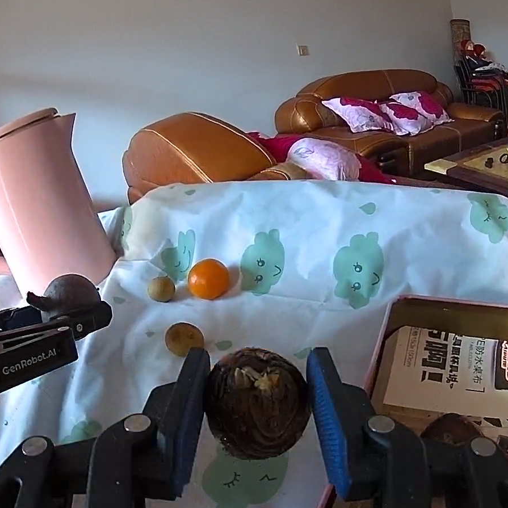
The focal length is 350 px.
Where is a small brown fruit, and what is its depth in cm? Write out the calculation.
Pixel: (183, 336)
Edge pixels: (166, 346), (199, 329)
Apparent size = sqrt((199 - 166)**2 + (346 - 329)**2) = 37 px
True size ~ 2.8 cm
Depth = focal length * true size / apparent size = 350 * 2.8 / 37 = 26.5 cm
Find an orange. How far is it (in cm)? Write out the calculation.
Pixel: (209, 277)
Edge pixels: (187, 279), (229, 279)
Apparent size = 229 - 187 = 42 px
True size ~ 3.8 cm
Depth = focal length * true size / apparent size = 350 * 3.8 / 42 = 31.7 cm
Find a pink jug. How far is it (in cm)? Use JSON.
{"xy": [35, 197], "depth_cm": 31.7}
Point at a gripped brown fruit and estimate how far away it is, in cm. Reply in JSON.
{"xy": [256, 395], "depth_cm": 10.1}
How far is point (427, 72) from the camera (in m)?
2.90
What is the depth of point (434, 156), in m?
2.14
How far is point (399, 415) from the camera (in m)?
0.18
